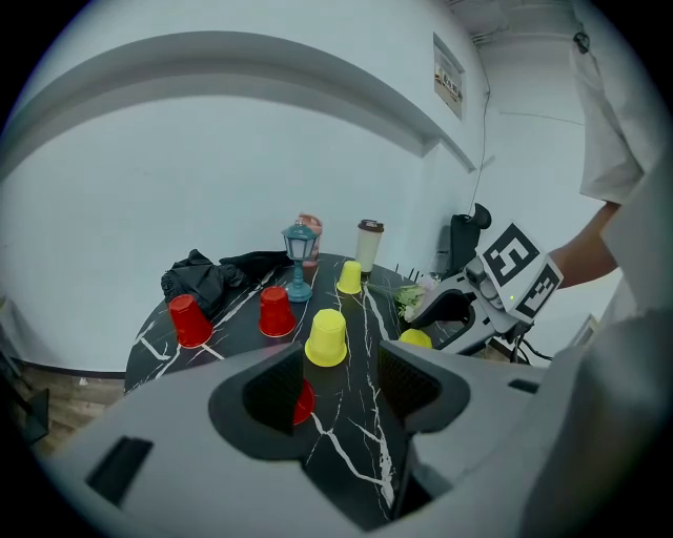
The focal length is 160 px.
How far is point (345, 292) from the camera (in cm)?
44.8
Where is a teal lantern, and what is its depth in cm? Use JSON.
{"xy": [300, 238], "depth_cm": 31.9}
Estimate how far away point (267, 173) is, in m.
0.513
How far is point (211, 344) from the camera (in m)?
0.225
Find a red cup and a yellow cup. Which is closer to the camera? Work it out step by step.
Red cup: at (277, 319), depth ≈ 27.0 cm
Yellow cup: at (326, 345), depth ≈ 22.6 cm
Comparison: 22.6 < 27.0
Closer to the camera: yellow cup
